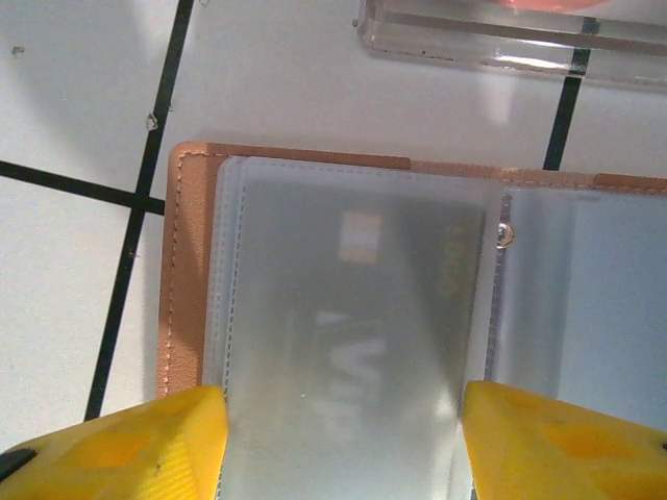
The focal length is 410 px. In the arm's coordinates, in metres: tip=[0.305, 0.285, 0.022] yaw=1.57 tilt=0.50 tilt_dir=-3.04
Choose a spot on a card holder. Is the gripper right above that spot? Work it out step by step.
Card holder: pixel (186, 271)
Spot straight below the gripper: (342, 403)
Gap right in the image ≈ -0.039 m
Gap up in the image ≈ 0.031 m
Image right, in the arm's axes = (cos(yaw), sin(yaw)) = (cos(1.57), sin(1.57)) = (0.001, 1.000)
Image up, in the arm's axes = (-sin(yaw), cos(yaw)) = (-1.000, 0.001)
Move = gap right · image right + gap up · image up = -0.039 · (0.001, 1.000) + 0.031 · (-1.000, 0.001) = (-0.031, -0.039) m
New position = tip + move = (0.305, 0.285) + (-0.031, -0.039) = (0.274, 0.246) m
Distance to move = √((-0.031)² + (-0.039)²) = 0.050 m
Lined up (within 0.02 m)? 0.050 ≥ 0.02, so no
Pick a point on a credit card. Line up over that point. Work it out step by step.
Credit card: pixel (354, 314)
Spot straight below the gripper: (342, 403)
Gap right in the image ≈ 0.003 m
Gap up in the image ≈ 0.021 m
Image right, in the arm's axes = (cos(yaw), sin(yaw)) = (cos(1.57), sin(1.57)) = (0.001, 1.000)
Image up, in the arm's axes = (-sin(yaw), cos(yaw)) = (-1.000, 0.001)
Move = gap right · image right + gap up · image up = 0.003 · (0.001, 1.000) + 0.021 · (-1.000, 0.001) = (-0.021, 0.003) m
New position = tip + move = (0.305, 0.285) + (-0.021, 0.003) = (0.284, 0.288) m
Distance to move = √((-0.021)² + 0.003²) = 0.021 m
Lined up to begin with (within 0.02 m)? 0.021 ≥ 0.02, so no
